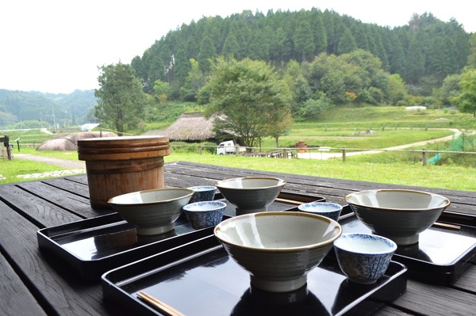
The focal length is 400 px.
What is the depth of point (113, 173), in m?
0.945
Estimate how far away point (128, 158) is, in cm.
93.4
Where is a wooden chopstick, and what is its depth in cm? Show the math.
Position in the image: (289, 201)
Edge pixels: (275, 199), (303, 203)
Span in the image = sqrt((303 - 275)**2 + (203 - 199)**2) = 28 px
True span ~ 6.4 cm
Distance from the camera = focal length * true span / span in the image = 400 * 6.4 / 28 = 91.4 cm
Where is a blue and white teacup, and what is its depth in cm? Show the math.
Position in the image: (363, 256)
Edge pixels: (335, 253), (391, 258)
Span in the image = sqrt((391 - 335)**2 + (258 - 253)**2) = 56 px
True span ~ 7.2 cm
Distance from the camera = focal length * true span / span in the image = 400 * 7.2 / 56 = 51.4 cm
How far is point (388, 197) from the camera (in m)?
0.730
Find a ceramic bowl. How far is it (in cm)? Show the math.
Position in the image: (278, 246)
Edge pixels: (224, 246), (332, 245)
Span in the image = sqrt((332 - 224)**2 + (246 - 245)**2) = 108 px
True span ~ 14.4 cm
Distance from the camera = focal length * true span / span in the image = 400 * 14.4 / 108 = 53.3 cm
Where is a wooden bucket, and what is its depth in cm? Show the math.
Position in the image: (122, 165)
Edge pixels: (86, 173), (170, 154)
Span in the image = sqrt((170 - 86)**2 + (173 - 154)**2) = 86 px
True span ~ 20.2 cm
Distance from the camera = focal length * true span / span in the image = 400 * 20.2 / 86 = 94.0 cm
